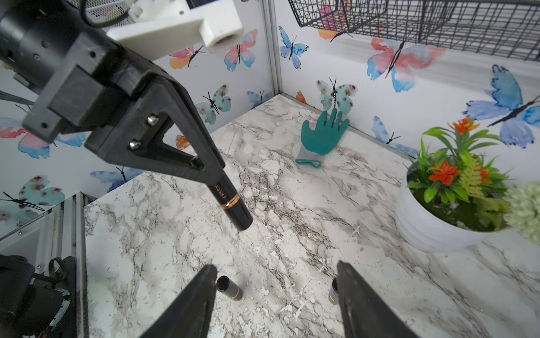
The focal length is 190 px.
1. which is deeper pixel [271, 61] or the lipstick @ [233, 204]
Pixel [271, 61]
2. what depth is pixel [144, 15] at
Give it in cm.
About 11.3 centimeters
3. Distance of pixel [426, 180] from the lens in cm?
About 28.2 centimeters
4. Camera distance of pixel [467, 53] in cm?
About 32.5 centimeters
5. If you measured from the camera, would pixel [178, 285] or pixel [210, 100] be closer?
Pixel [178, 285]
